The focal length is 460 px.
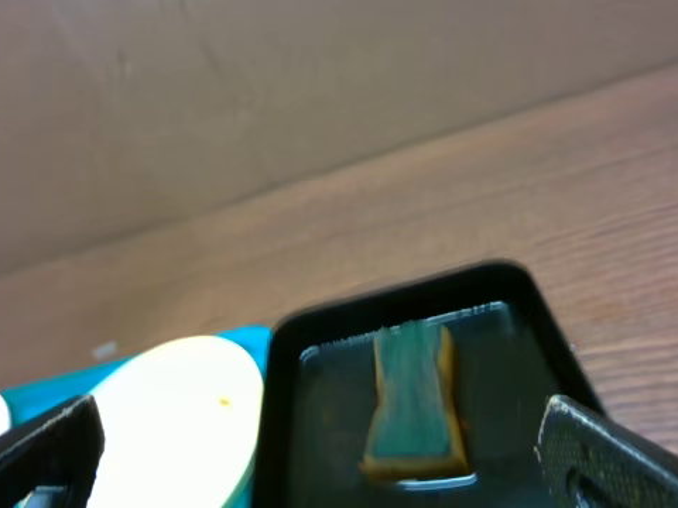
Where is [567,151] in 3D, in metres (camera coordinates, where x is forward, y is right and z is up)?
(0.480, 0.235, 0.106)

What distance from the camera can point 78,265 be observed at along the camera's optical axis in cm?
68.4

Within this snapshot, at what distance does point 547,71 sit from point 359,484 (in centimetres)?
51.8

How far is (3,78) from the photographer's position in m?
0.56

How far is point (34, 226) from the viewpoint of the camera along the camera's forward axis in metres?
0.70

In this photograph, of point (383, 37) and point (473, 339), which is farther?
point (383, 37)

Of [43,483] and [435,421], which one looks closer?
[43,483]

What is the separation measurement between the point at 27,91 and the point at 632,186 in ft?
2.26

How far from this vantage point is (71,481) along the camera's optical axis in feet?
0.27

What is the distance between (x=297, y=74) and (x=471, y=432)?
0.45m

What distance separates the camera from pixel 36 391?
0.45 m

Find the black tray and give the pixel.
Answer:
(297, 354)

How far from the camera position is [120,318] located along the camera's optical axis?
51.6 centimetres

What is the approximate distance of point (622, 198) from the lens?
395 mm

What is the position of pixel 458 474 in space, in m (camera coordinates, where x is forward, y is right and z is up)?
(0.249, 0.064, -0.119)

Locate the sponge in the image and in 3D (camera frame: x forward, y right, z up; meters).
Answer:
(411, 402), at (0.266, 0.042, -0.086)

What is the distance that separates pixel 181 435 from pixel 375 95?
0.44 meters

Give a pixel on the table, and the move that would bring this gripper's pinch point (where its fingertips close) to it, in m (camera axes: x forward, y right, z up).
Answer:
(663, 185), offset (0.297, 0.275, 0.092)

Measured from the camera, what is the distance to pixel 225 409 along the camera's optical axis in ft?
1.14

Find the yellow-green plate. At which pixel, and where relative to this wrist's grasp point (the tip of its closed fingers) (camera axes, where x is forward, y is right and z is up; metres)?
(175,411), offset (0.268, -0.127, -0.092)

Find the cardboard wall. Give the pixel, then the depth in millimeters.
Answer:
[156,99], 574 millimeters

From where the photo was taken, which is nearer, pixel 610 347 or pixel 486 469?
pixel 486 469
